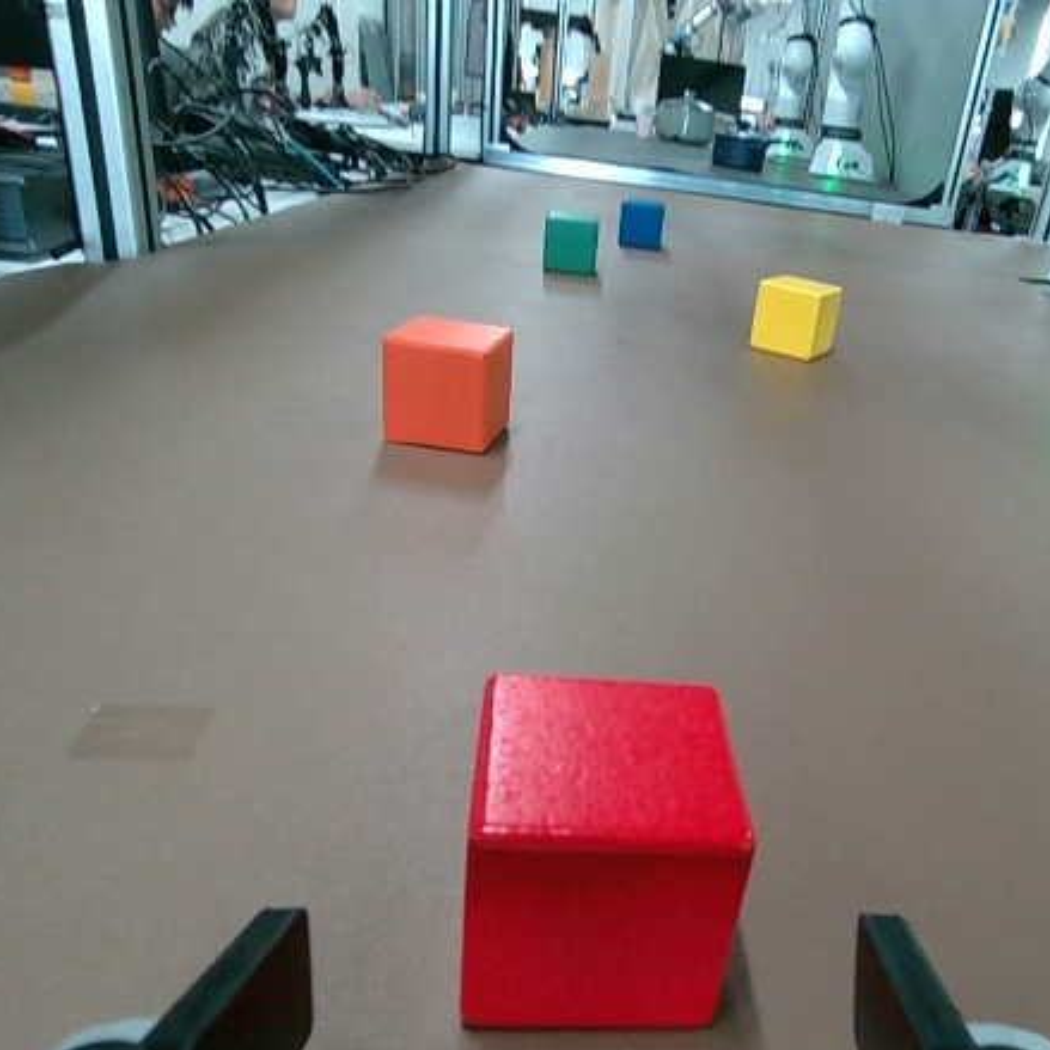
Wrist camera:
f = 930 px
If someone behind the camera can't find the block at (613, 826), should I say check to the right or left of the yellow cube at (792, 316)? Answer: left
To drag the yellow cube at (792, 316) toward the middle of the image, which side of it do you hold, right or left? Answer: left
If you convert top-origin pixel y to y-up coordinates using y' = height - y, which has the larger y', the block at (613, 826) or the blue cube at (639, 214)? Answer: the blue cube
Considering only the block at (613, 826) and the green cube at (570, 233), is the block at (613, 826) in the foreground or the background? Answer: the foreground
